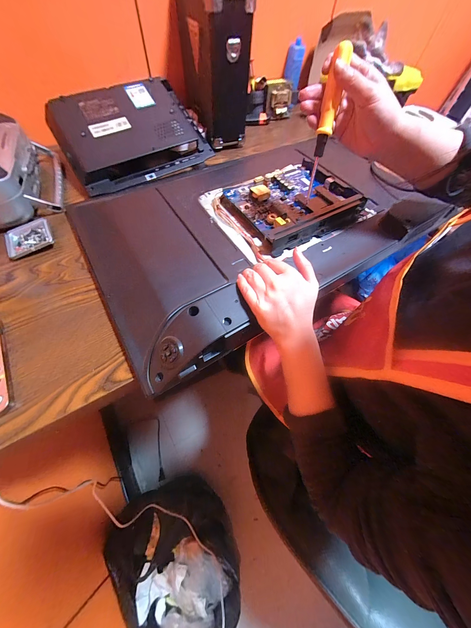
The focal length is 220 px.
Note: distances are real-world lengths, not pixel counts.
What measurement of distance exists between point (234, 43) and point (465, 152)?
458mm

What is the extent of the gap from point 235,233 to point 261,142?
0.448 m

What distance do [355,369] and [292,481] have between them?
33.3 cm

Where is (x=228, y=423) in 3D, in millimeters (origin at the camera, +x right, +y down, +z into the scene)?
(-28, 459, 904)

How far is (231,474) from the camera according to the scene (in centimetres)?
80.5

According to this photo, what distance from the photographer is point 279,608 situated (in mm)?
655

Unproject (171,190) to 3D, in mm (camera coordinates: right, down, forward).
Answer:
(-127, -244, 425)

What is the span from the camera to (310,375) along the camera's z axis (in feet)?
0.834

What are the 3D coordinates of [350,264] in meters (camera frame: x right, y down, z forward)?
(0.184, -0.080, 0.346)

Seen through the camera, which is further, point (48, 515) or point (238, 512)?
point (238, 512)

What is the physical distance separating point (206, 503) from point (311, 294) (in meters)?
0.765

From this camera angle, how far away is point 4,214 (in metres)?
0.380

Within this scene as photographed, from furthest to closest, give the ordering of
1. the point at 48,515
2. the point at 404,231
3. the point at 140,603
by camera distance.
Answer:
the point at 140,603
the point at 48,515
the point at 404,231

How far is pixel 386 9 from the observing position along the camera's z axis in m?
0.728

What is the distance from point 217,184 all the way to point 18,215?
37.6cm

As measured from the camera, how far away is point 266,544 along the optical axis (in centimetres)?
70.9

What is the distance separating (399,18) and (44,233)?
134.6cm

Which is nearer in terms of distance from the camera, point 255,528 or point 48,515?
point 48,515

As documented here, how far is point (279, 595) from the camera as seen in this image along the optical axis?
66.5cm

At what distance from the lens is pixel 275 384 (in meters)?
0.510

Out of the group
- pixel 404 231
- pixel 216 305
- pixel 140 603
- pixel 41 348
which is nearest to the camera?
pixel 216 305

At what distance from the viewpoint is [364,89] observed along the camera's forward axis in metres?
0.242

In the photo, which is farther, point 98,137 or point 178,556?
point 178,556
